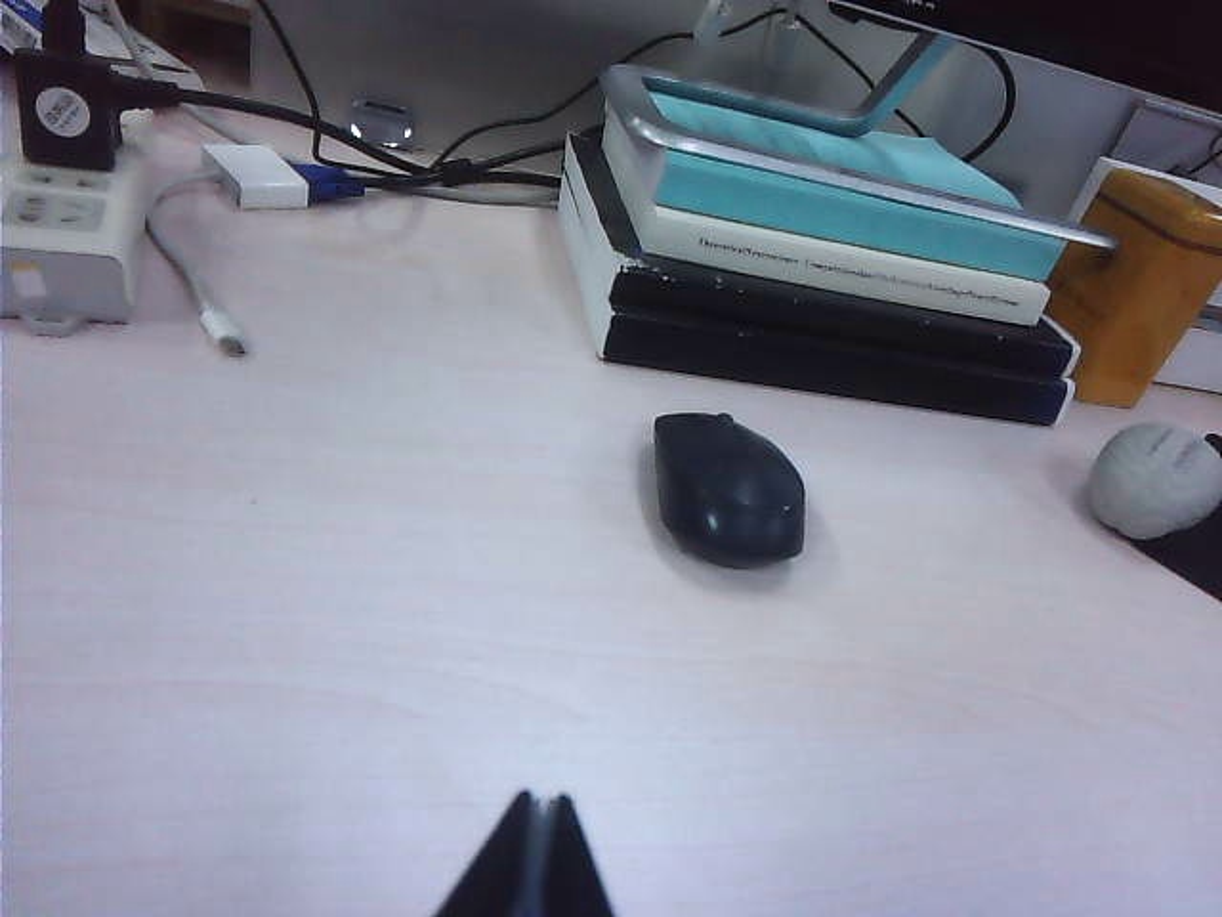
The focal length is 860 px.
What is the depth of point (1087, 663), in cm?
35.9
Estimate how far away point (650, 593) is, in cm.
32.4
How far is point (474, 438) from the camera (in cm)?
37.4
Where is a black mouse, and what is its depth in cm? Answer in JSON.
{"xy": [726, 488], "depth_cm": 33.7}
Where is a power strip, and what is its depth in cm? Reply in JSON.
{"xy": [67, 230], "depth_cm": 35.4}
